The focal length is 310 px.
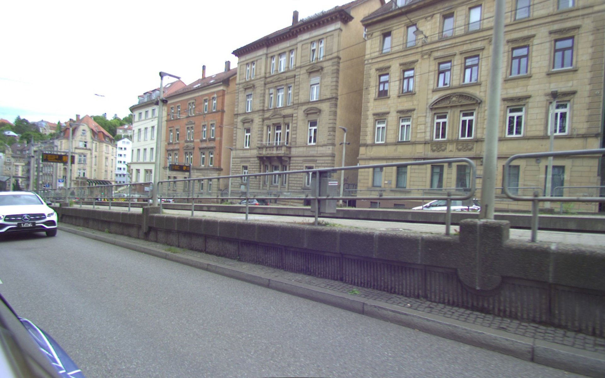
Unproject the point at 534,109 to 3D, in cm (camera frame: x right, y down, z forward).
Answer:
(1373, -443, 1826)

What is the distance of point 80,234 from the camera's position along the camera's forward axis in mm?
11166

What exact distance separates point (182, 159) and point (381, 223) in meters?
43.2

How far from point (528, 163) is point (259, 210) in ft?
52.0

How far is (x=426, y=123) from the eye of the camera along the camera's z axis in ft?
73.0

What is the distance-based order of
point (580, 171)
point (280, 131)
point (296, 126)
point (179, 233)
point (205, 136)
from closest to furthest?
1. point (179, 233)
2. point (580, 171)
3. point (296, 126)
4. point (280, 131)
5. point (205, 136)

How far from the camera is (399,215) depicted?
480 inches

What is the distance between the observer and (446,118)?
21.5 metres

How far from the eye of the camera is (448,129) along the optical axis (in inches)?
1009

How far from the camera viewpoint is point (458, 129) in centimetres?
2088

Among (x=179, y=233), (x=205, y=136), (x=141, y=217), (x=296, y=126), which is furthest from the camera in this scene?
(x=205, y=136)

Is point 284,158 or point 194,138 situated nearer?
point 284,158

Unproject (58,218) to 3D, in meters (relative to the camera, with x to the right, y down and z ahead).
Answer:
(-11.76, 1.45, 15.43)

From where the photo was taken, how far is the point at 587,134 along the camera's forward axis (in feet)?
54.5

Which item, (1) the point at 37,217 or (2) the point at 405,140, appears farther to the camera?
(2) the point at 405,140

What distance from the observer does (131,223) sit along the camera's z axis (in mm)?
9343

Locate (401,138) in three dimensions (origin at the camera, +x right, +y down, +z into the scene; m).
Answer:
(7.88, -3.67, 23.91)

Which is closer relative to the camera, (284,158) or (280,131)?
(284,158)

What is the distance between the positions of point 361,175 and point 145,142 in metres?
41.8

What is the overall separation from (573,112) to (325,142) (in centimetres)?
1663

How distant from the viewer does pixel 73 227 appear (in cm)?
1323

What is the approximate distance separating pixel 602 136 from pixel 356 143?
57.8 feet

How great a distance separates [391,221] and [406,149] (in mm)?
18521
